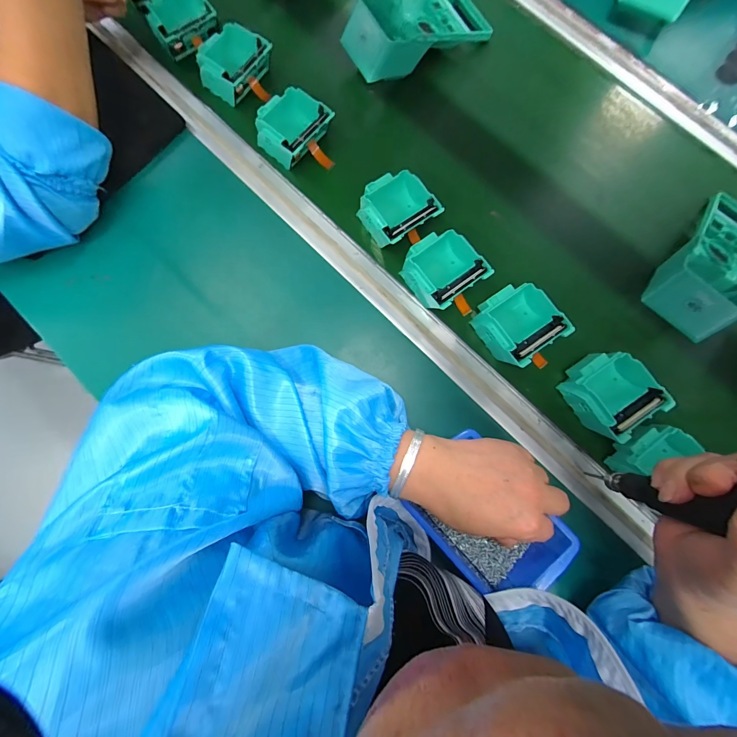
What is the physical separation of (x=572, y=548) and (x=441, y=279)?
291 mm

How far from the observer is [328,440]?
255mm

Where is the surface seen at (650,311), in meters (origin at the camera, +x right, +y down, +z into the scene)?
(0.317, -0.064, 0.368)

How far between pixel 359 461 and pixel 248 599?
12.7cm

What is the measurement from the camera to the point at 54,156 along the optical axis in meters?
0.317

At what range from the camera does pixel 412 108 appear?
1.405ft

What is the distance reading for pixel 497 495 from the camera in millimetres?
263

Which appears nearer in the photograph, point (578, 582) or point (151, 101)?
point (578, 582)

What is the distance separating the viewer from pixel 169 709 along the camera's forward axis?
11.4cm

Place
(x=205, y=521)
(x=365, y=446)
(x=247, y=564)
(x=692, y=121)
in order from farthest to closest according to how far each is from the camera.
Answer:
(x=692, y=121) → (x=365, y=446) → (x=205, y=521) → (x=247, y=564)

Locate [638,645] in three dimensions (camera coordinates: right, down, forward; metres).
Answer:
(0.209, 0.215, 0.255)

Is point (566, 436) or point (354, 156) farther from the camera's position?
point (354, 156)

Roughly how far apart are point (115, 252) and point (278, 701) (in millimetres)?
466

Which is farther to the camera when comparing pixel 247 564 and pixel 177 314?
pixel 177 314

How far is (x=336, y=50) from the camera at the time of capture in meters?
0.444

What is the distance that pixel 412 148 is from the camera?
1.366 ft

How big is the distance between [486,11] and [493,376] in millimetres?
502

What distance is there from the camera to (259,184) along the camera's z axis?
1.316 feet

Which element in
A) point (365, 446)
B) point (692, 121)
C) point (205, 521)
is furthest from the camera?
point (692, 121)

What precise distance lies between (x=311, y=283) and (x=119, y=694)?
0.344 metres

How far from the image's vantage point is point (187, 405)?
0.765 feet

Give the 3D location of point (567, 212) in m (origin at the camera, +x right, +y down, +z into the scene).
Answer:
(0.239, -0.188, 0.395)

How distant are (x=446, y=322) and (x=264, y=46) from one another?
0.401 meters
